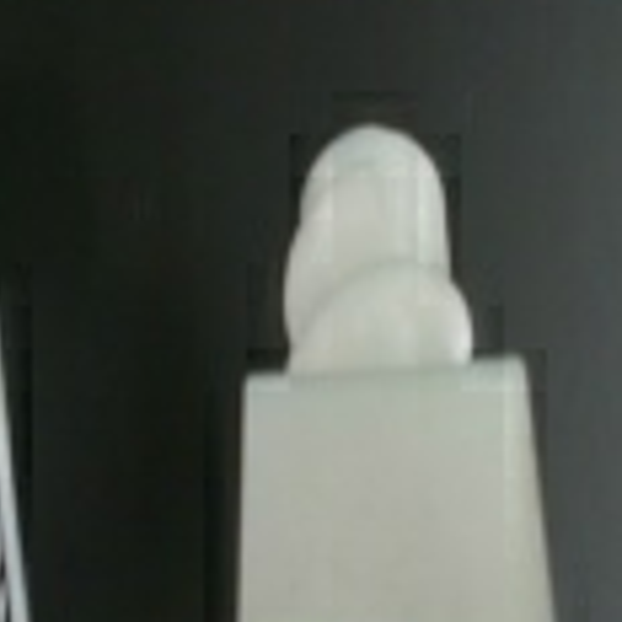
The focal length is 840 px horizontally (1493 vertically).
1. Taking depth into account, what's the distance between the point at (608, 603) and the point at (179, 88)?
Approx. 0.10 m
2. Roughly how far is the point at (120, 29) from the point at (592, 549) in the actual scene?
Approx. 0.11 m
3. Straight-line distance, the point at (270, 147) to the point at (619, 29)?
Approx. 0.07 m
